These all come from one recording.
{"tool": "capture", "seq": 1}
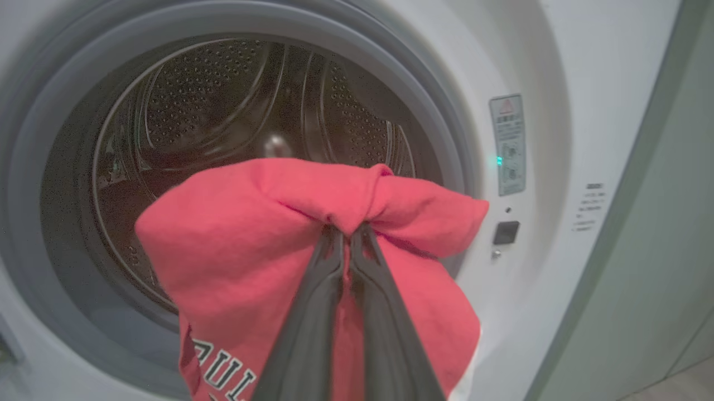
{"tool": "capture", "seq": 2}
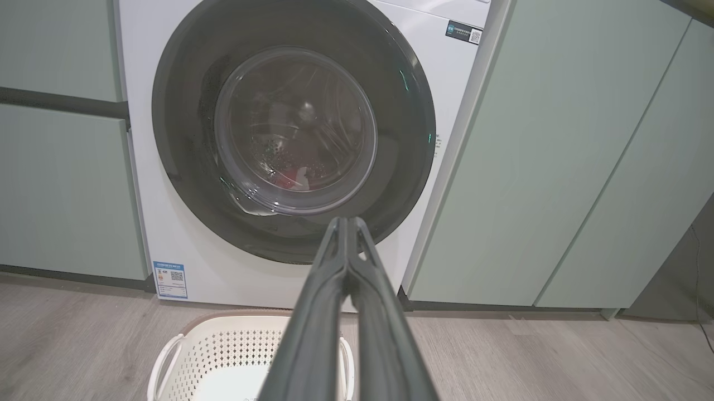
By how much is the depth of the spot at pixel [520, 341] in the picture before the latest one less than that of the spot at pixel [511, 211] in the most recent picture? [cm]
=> 38.0 centimeters
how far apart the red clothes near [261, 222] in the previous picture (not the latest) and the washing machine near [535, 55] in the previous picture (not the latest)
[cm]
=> About 20.5 centimeters
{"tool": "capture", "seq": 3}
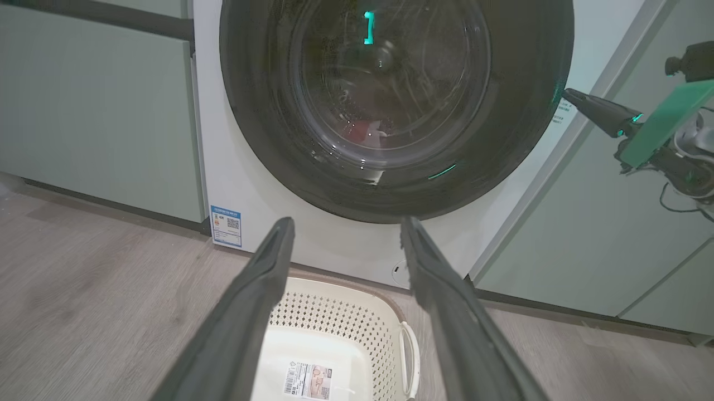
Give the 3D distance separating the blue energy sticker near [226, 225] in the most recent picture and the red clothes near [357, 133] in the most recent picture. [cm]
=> About 38.5 centimeters
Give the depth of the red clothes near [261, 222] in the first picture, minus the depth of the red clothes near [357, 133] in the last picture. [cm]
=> -40.3 centimeters
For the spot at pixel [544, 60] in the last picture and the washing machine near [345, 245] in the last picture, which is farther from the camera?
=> The washing machine near [345, 245] in the last picture
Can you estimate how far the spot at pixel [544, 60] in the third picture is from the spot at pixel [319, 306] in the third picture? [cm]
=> About 54.5 centimeters
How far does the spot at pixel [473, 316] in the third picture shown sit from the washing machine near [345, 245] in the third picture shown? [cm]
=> About 57.5 centimeters
